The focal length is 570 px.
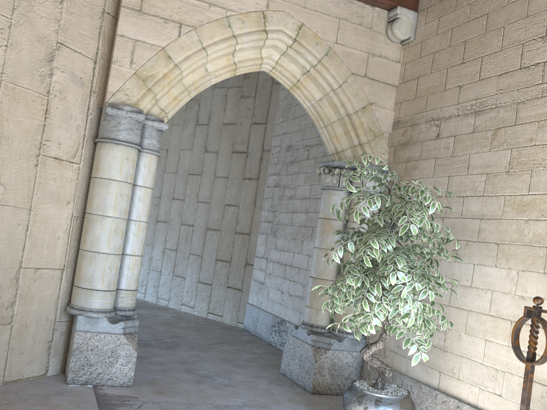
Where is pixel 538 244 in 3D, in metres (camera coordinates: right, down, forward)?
(1.38, 0.21, 2.99)

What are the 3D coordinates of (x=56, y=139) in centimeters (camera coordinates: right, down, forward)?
(-132, -40, 351)

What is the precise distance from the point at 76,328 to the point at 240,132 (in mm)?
4082

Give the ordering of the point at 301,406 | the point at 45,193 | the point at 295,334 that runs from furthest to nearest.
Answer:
the point at 295,334 > the point at 301,406 > the point at 45,193

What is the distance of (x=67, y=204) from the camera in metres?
3.64

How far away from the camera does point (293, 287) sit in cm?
563

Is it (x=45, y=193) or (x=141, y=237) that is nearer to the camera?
(x=45, y=193)

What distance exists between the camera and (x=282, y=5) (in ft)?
13.5

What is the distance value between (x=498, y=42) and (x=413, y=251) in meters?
1.43

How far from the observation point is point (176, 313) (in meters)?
7.11

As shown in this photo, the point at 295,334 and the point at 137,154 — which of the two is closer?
the point at 137,154

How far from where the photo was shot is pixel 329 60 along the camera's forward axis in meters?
4.26

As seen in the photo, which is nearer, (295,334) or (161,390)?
(161,390)

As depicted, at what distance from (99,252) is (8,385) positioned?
0.92 m

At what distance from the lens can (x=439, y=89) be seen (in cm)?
399

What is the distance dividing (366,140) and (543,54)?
1.47 meters

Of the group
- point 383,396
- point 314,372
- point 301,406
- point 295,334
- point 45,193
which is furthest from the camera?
point 295,334

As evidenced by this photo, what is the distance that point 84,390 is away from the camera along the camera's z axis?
11.3 feet

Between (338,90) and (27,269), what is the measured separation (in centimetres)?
246

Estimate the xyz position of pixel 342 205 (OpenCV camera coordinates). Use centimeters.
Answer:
(38, 1, 317)

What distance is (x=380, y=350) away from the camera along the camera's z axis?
4123mm

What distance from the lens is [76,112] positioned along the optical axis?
3.62 m

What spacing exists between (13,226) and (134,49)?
1.34 meters
